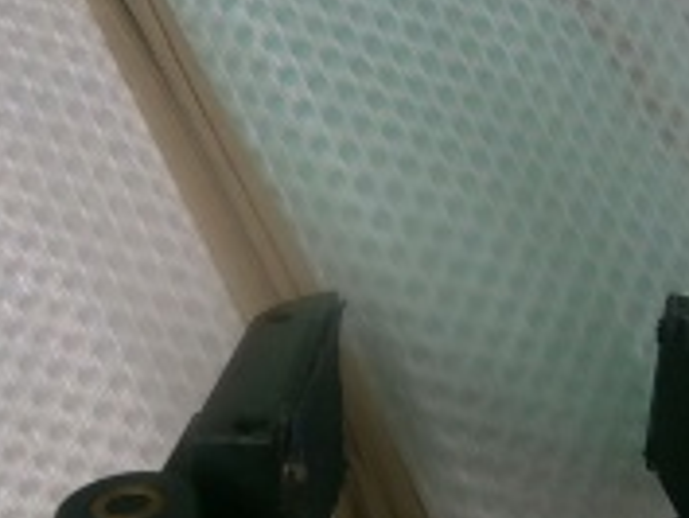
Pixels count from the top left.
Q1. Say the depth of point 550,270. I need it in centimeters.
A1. 13.2cm, roughly.

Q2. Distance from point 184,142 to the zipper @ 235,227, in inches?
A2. 0.7in or so.

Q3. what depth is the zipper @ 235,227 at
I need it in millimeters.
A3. That's 134mm.

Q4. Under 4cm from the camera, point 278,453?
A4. no

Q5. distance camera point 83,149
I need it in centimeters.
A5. Roughly 14.2cm from the viewpoint.

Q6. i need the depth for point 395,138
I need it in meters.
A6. I'd say 0.139m.

